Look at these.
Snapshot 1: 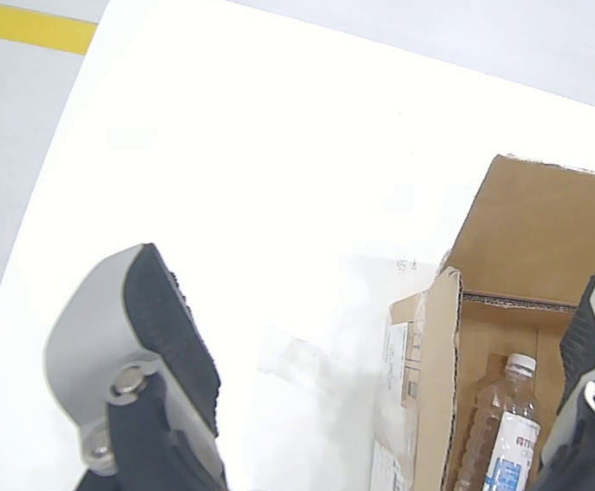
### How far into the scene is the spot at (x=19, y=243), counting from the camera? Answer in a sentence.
The spot at (x=19, y=243) appears at a camera distance of 47.2 cm.

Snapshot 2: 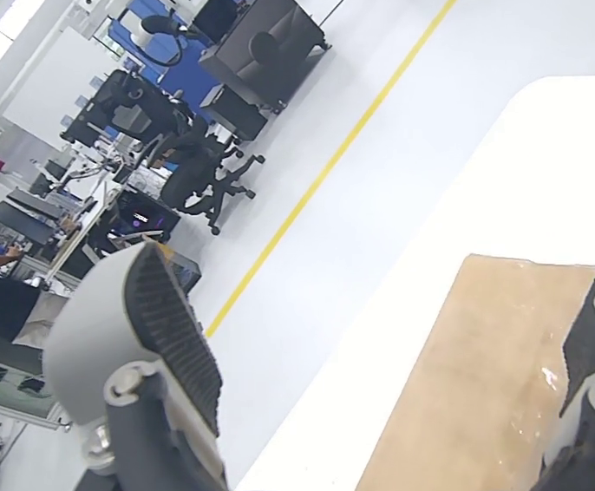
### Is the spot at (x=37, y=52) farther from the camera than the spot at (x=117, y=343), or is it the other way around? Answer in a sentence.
Of the spot at (x=37, y=52) and the spot at (x=117, y=343), the one farther from the camera is the spot at (x=37, y=52).

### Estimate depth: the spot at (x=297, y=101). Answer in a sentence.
The depth of the spot at (x=297, y=101) is 353.9 cm.

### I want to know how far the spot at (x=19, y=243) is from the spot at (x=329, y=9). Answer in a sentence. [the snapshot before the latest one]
The spot at (x=19, y=243) and the spot at (x=329, y=9) are 113.0 cm apart.

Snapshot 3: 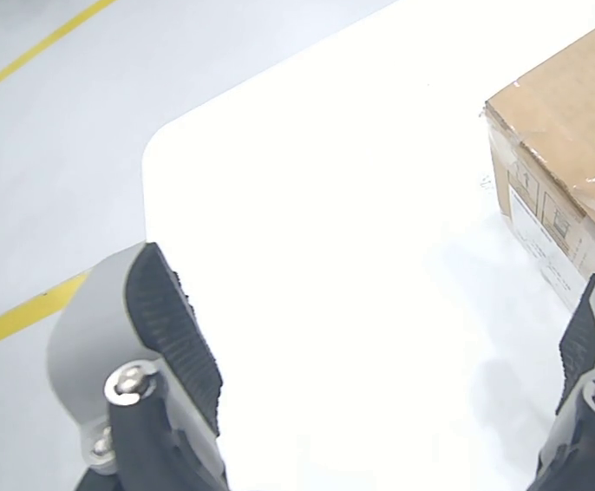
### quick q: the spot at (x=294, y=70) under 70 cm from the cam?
yes

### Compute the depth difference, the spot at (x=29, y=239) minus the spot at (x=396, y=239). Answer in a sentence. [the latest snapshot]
Relative to the camera, the spot at (x=29, y=239) is deeper than the spot at (x=396, y=239) by 137.3 cm.

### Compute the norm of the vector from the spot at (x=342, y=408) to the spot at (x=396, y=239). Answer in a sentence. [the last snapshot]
The Euclidean distance from the spot at (x=342, y=408) to the spot at (x=396, y=239) measures 16.8 cm.

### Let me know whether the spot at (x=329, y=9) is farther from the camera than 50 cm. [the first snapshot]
yes

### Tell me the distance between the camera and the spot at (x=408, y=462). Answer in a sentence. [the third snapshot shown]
Looking through the camera, the spot at (x=408, y=462) is about 33.4 cm away.

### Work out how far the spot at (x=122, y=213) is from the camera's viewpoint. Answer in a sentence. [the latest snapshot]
Measured from the camera, the spot at (x=122, y=213) is 158.7 cm away.

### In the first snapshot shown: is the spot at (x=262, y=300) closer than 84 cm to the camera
yes

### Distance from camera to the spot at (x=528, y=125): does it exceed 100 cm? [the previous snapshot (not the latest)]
no

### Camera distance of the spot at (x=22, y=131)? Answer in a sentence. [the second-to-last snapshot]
The depth of the spot at (x=22, y=131) is 600.7 cm.

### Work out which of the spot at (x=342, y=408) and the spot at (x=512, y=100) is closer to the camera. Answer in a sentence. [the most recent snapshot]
Measured from the camera, the closer of the spot at (x=342, y=408) and the spot at (x=512, y=100) is the spot at (x=512, y=100).

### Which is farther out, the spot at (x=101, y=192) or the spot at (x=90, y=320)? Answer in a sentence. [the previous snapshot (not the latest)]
Of the spot at (x=101, y=192) and the spot at (x=90, y=320), the one sitting further away is the spot at (x=101, y=192).

